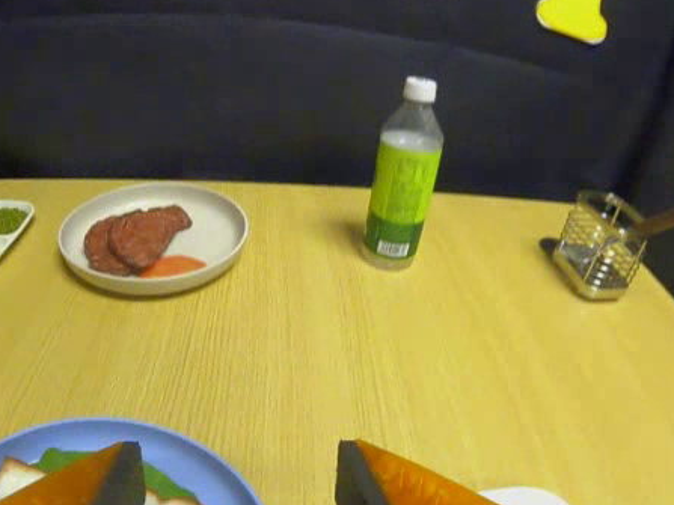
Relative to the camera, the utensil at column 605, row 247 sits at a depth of 515 millimetres.
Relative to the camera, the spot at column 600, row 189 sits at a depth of 895 millimetres.
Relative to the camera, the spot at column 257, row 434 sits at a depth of 319 millimetres.
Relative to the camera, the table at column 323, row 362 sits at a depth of 398 millimetres.
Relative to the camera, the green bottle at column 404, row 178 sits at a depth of 475 millimetres.
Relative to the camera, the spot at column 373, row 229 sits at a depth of 527 millimetres.
